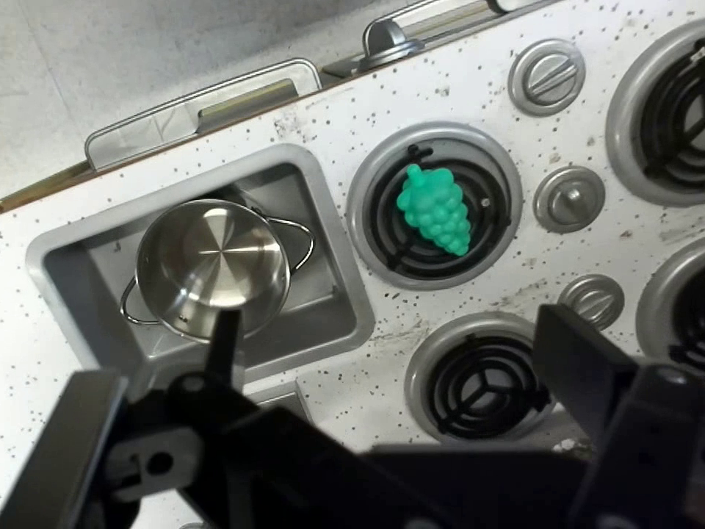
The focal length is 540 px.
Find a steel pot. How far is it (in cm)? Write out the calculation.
Position in the image: (211, 261)
Edge pixels: (139, 248), (286, 296)
Span in the image = sqrt((286 - 139)^2 + (296 - 248)^2) = 155 px
Actual span ≈ 12.9 cm
Distance from the camera = focal length * actual span / span in the image = 540 * 12.9 / 155 = 44.9 cm
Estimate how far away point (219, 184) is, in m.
0.412
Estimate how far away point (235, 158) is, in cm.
40.7
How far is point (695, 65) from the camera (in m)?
0.372
